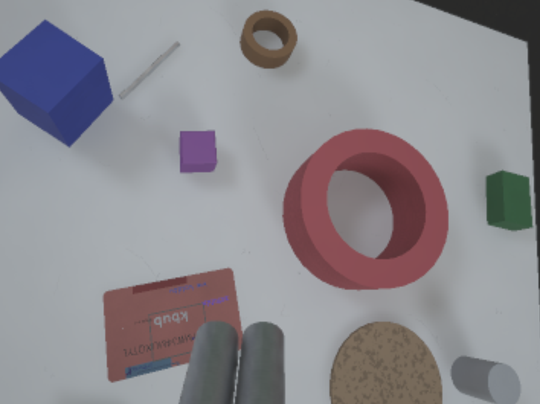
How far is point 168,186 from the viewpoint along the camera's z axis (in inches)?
12.33

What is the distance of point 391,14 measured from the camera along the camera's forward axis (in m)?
0.398

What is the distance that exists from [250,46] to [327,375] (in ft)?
0.834

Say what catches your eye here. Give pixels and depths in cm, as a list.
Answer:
- card (165, 320): 29.5 cm
- cube (197, 151): 29.8 cm
- coaster (386, 391): 31.6 cm

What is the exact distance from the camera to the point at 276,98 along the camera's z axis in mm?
349

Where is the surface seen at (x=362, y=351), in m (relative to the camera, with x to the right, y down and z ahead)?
(0.066, 0.105, 0.318)

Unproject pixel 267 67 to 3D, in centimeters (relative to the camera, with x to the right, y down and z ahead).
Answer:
(-0.2, -11.6, 35.1)

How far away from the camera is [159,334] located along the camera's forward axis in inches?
11.51

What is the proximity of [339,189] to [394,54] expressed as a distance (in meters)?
0.153

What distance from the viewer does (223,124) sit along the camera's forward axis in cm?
33.3

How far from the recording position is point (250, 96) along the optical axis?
34.3 cm

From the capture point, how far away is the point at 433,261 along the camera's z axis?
297 millimetres

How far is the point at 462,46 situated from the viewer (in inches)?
16.16
